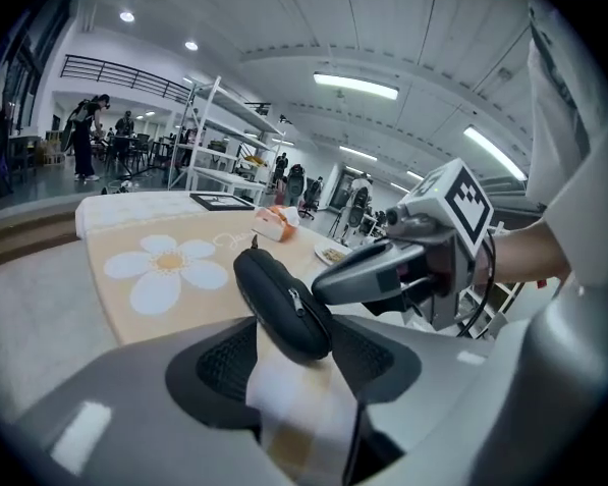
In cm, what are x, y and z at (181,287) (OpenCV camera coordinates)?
(-15.7, 5.9, 15.9)

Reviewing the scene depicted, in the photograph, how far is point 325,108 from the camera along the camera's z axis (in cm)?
291.2

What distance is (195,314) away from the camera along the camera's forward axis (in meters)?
0.140

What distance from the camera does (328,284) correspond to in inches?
5.20

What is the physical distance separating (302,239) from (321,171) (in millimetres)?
5180

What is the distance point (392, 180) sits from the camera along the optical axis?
15.589ft

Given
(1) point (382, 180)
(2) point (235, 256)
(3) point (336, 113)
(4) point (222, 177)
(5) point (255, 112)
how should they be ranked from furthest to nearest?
(1) point (382, 180) > (3) point (336, 113) > (5) point (255, 112) > (4) point (222, 177) > (2) point (235, 256)

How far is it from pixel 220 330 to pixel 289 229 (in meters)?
0.363

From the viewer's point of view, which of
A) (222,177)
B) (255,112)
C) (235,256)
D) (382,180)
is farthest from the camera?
(382,180)

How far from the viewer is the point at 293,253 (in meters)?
0.374

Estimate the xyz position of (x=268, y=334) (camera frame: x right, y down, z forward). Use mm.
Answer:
(-40, 106, 159)

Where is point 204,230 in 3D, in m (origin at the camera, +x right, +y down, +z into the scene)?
(-0.223, -0.027, 0.302)

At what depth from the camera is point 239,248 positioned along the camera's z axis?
30.1 cm

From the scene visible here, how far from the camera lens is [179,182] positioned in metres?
1.840

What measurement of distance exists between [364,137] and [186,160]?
4.210m

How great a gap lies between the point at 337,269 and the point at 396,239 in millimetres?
70

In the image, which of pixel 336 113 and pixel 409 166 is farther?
pixel 409 166

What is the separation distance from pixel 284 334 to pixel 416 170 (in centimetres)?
579.5

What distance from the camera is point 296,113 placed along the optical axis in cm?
332.6

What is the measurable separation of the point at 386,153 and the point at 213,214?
206.50 inches

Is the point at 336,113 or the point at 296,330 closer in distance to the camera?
the point at 296,330

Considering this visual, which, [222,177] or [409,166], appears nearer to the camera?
[222,177]

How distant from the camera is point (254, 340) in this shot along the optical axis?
8.8 centimetres
